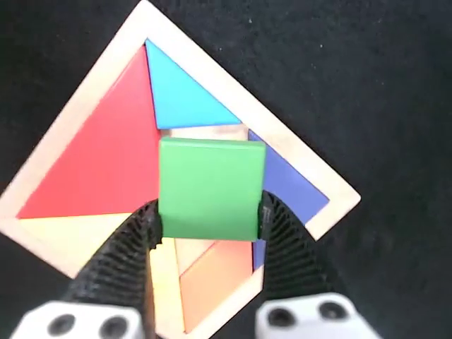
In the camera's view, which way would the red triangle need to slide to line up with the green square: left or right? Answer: right
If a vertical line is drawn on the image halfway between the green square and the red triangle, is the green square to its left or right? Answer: right
